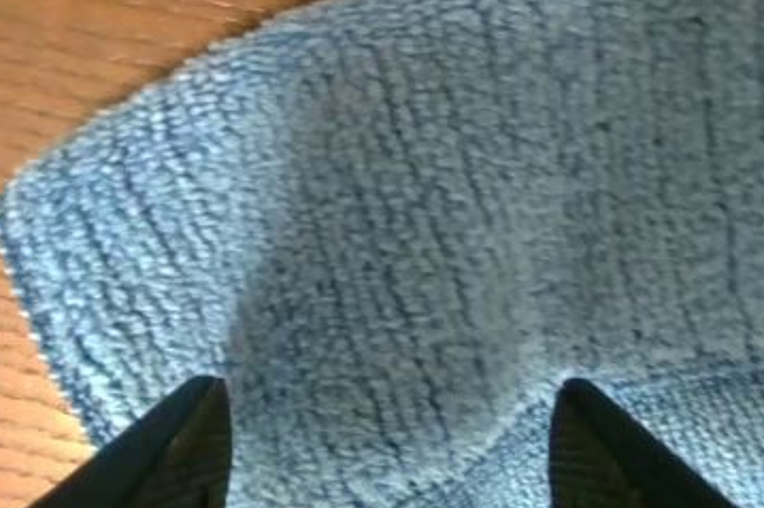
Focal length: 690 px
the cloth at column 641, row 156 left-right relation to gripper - Right.
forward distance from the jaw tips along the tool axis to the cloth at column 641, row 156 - 0.020 m.
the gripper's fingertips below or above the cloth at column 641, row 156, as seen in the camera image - Below.
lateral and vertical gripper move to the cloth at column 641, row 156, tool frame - 0.038 m to the right / 0.030 m up.
